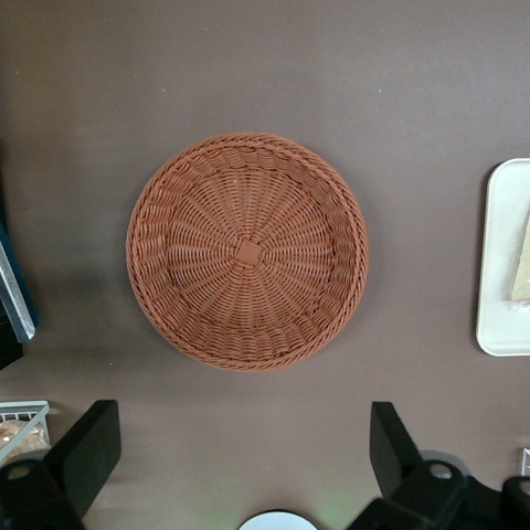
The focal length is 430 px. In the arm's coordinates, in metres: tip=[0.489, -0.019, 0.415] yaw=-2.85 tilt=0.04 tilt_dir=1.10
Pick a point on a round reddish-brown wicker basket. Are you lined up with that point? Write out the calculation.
Round reddish-brown wicker basket: at (248, 242)
Spot straight below the gripper: (276, 252)
Gap right in the picture ~ -0.036 m
Gap up in the picture ~ 0.013 m
Picture right, in the arm's axes = (cos(yaw), sin(yaw)) = (cos(-2.85), sin(-2.85)) = (-0.958, -0.287)
Picture up, in the arm's axes = (-sin(yaw), cos(yaw)) = (0.287, -0.958)
Move = gap right * picture right + gap up * picture up = -0.036 * (-0.958, -0.287) + 0.013 * (0.287, -0.958) = (0.038, -0.002) m
Goal = tip + move = (0.489, -0.019) + (0.038, -0.002) = (0.527, -0.021) m
Distance to move = sqrt(0.038**2 + (-0.002)**2) = 0.038 m
Lined up (within 0.02 m)? 0.038 >= 0.02, so no
